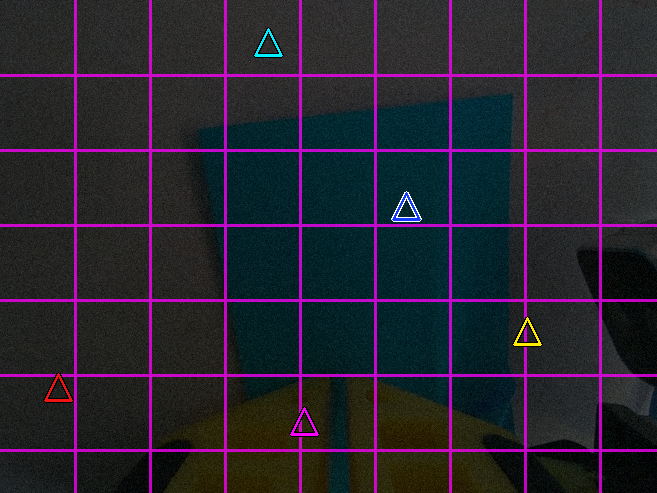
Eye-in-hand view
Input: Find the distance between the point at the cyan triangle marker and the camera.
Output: 7.3 cm.
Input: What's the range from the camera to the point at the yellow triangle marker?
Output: 15.3 cm.
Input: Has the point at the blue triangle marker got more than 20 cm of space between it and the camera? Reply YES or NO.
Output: NO.
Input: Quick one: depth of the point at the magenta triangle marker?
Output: 6.9 cm.
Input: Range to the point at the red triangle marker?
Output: 6.1 cm.
